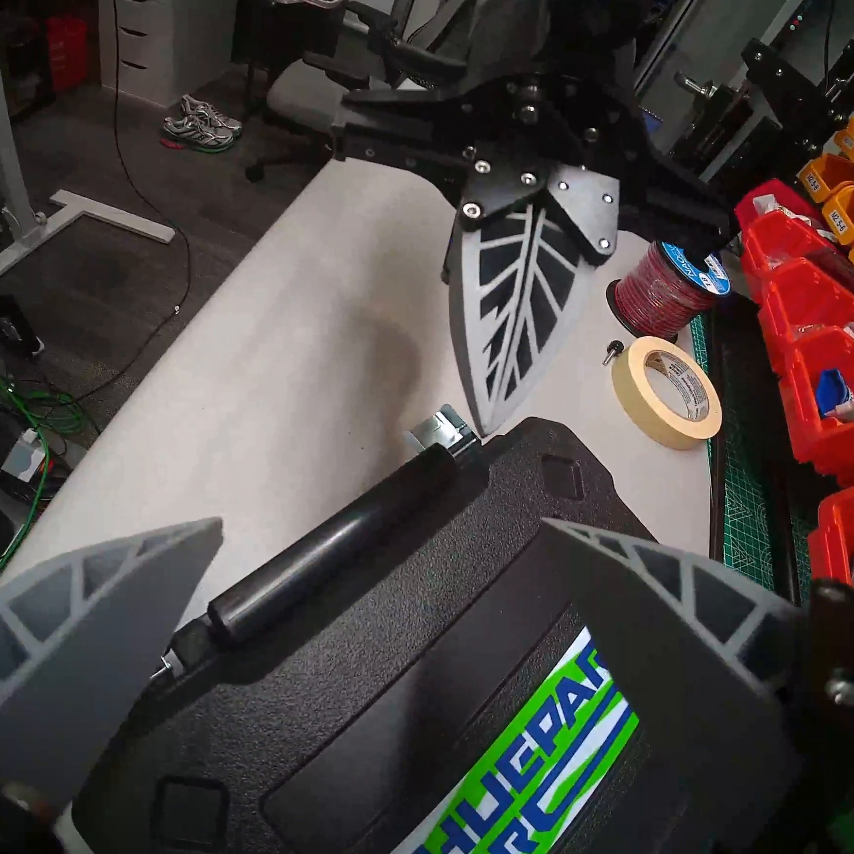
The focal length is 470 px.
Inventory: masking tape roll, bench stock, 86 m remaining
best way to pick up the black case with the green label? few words Grip the long black handle
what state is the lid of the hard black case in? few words Shut
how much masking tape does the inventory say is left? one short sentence The inventory lists 86 m of masking tape remaining.
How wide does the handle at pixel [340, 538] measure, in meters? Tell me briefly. I'd put it at 0.019m.
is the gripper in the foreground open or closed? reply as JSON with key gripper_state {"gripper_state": "open"}
